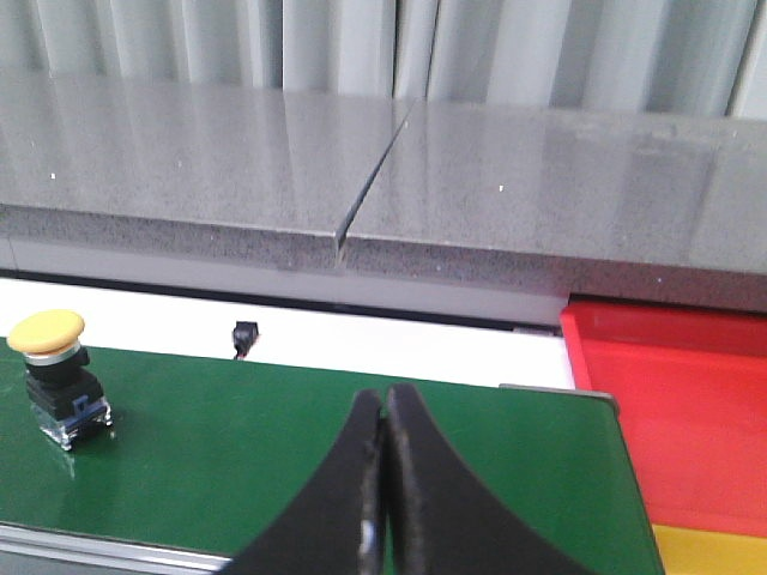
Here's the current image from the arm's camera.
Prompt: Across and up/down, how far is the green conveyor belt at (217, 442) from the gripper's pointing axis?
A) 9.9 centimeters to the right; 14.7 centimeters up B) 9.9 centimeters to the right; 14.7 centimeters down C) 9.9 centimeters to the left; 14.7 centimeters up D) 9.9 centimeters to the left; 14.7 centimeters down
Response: D)

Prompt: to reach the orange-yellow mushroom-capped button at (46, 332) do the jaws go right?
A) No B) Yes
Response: A)

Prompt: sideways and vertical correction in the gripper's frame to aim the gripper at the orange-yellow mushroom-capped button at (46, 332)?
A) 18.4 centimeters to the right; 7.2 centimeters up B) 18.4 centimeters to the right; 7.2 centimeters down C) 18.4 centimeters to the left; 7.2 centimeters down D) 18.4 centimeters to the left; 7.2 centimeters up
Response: C)

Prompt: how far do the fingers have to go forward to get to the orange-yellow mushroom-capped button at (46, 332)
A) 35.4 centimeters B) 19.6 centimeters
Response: B)

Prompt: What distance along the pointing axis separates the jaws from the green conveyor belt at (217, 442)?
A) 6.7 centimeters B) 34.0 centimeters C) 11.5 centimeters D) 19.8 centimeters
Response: D)

